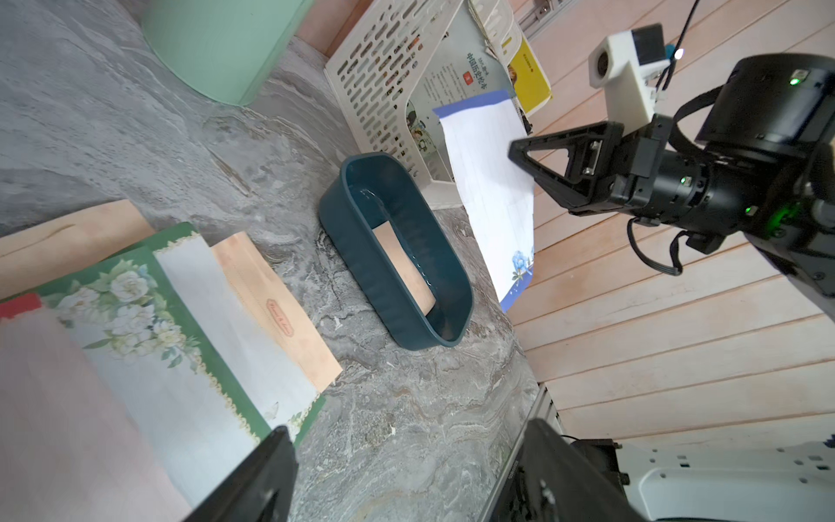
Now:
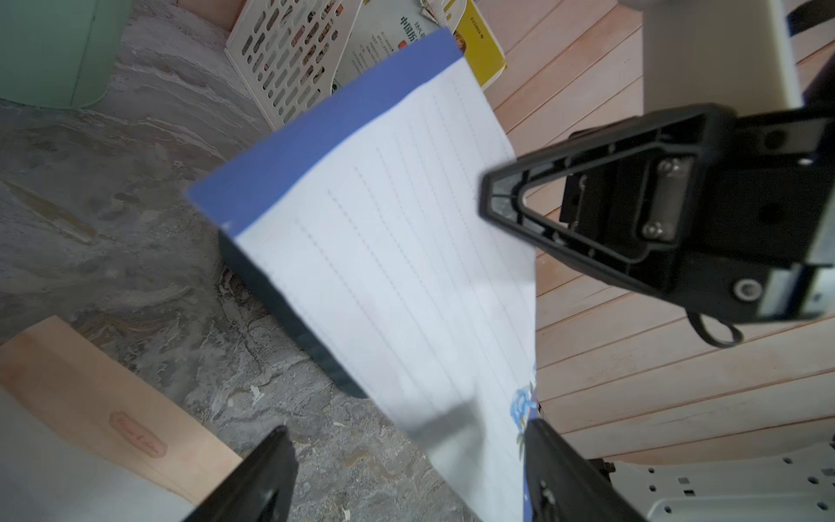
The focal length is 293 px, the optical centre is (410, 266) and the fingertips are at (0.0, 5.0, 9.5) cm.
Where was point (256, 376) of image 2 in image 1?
[338, 311]
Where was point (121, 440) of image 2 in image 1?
[270, 318]
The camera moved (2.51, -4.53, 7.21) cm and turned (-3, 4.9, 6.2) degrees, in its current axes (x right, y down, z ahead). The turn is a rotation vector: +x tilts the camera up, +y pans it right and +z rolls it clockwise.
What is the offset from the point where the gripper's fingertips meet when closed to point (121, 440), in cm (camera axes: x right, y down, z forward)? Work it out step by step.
Same point in image 1: (270, 318)
Lens distortion: small
Corrected for the turn = (270, 318) rotated by (3, -4.9, -6.2) degrees = (245, 321)
Shift in x = 245 - 121 = 124 px
Pixels from centre = 245 - 410 = -165 px
Depth = (focal length · move right - pixels from centre · move ahead) / shift = (293 · 2.51 - (-165) · 7.21) / 124 = (735.43 - (-1189.65)) / 124 = 1925.08 / 124 = 15.5 cm
Right of the camera ≈ -15.4 cm
Down from the camera ≈ 8.7 cm
Offset = (right, down, depth) - fingertips = (-15.4, 8.7, 15.5) - (0.0, 5.0, 9.5) = (-15.4, 3.7, 6.0) cm
Would the fingertips close on that exact spot? no
